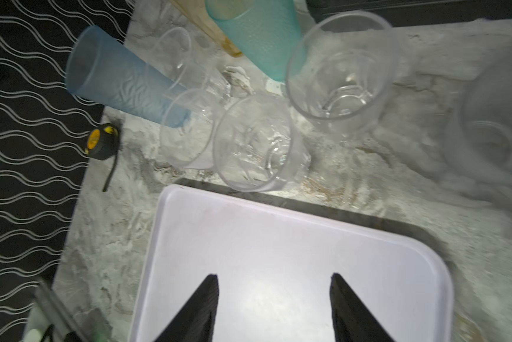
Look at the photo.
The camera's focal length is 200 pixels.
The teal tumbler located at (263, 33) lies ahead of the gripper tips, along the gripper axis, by 7 inches.
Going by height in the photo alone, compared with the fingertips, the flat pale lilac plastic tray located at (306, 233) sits higher.
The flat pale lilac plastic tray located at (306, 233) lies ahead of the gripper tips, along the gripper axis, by 4 inches.
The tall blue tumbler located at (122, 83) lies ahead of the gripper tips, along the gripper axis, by 9 inches.
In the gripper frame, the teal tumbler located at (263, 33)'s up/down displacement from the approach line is 5 inches up.
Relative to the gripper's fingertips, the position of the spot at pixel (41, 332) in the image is lower.
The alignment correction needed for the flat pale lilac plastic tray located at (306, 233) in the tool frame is 1 inch right and 3 inches down.
